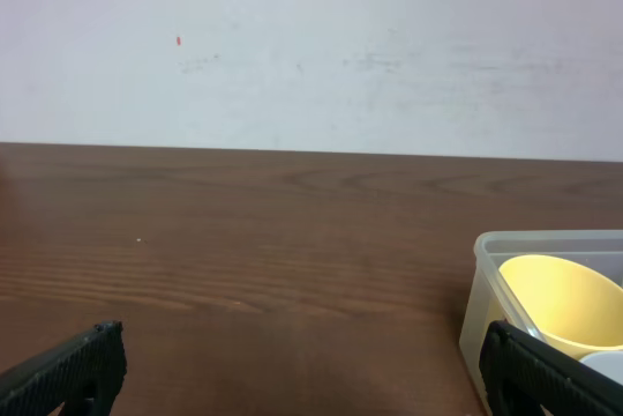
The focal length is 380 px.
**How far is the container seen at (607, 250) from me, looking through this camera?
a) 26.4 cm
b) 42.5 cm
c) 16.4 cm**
a)

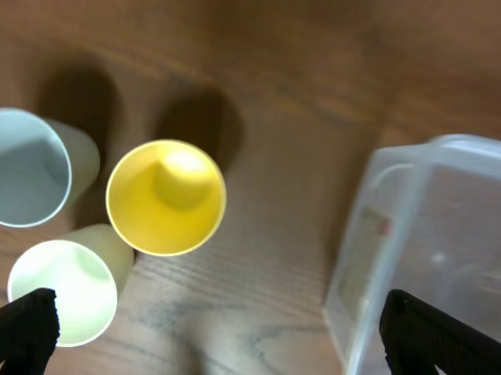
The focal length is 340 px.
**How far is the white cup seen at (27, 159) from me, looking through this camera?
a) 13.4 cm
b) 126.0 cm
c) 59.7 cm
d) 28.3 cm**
d)

